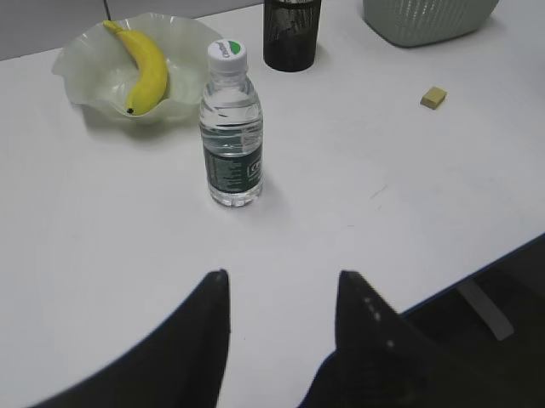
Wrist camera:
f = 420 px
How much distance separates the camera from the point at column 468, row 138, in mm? 524 millimeters
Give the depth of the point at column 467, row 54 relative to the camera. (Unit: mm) 647 millimeters
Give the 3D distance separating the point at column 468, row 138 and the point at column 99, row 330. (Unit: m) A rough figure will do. 0.46 meters
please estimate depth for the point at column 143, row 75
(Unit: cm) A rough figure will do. 53 centimeters
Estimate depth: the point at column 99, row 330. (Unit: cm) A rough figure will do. 35 centimeters
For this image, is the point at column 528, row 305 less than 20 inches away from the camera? nope
